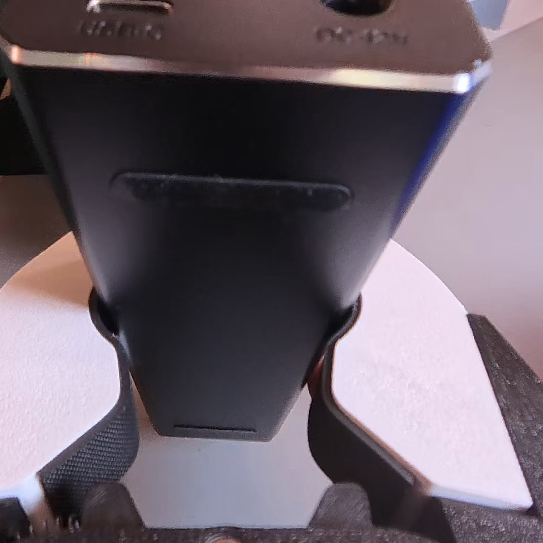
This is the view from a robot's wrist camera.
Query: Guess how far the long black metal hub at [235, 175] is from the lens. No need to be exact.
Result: 5 centimetres.
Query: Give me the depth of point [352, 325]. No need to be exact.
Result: 9 centimetres.
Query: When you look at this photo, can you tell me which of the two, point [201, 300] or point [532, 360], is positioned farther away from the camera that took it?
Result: Point [532, 360].
